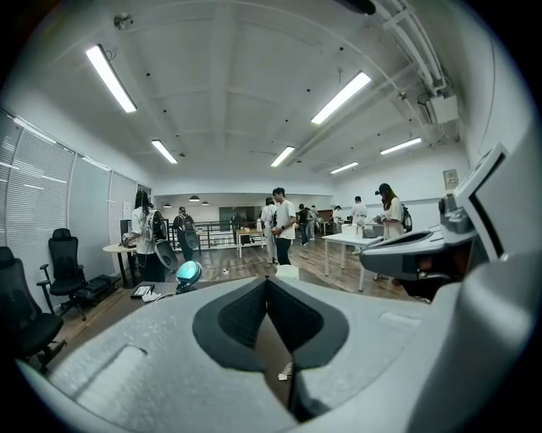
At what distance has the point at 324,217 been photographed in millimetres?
5655

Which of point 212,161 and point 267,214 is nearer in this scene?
point 267,214

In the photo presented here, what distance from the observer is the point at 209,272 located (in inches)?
101.54

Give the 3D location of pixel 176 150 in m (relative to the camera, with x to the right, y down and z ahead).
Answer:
(-3.155, -2.282, 3.571)

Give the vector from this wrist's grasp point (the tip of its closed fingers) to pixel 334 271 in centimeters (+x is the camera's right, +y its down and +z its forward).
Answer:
(135.7, 110.8, 224.8)

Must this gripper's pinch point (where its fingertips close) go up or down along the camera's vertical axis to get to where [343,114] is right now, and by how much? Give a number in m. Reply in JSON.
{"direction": "up", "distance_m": 2.595}

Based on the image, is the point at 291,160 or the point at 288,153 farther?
the point at 291,160

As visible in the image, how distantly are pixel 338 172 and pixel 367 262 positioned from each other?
6902 mm

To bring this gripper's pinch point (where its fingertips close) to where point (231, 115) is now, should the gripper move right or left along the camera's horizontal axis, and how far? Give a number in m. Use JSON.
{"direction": "left", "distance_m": 0.941}

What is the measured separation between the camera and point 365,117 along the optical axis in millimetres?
2371

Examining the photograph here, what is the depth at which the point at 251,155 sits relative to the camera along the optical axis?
459.4cm

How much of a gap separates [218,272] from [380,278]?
128.14 inches

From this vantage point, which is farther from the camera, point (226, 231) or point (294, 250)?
point (226, 231)

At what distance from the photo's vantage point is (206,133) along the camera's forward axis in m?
3.191

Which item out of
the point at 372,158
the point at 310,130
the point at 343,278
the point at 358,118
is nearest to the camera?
the point at 343,278

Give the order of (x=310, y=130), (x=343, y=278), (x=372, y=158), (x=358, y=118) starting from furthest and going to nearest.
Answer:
(x=372, y=158) > (x=310, y=130) > (x=358, y=118) > (x=343, y=278)

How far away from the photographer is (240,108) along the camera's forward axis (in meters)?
2.522

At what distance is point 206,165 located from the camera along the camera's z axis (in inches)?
173.57

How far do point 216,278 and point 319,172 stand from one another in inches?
236.70

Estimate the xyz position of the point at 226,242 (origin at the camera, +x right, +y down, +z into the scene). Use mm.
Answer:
(-1739, 1101, 5149)

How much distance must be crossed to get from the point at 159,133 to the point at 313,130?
450.7cm

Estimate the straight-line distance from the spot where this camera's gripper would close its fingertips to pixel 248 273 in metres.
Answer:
2.768

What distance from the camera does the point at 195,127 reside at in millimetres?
2858

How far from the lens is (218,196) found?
17.839ft

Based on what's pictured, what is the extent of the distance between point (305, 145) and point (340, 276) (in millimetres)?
3963

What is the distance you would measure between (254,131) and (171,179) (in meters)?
3.458

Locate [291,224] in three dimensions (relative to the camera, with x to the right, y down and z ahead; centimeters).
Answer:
(38.5, 13.9, 206.7)
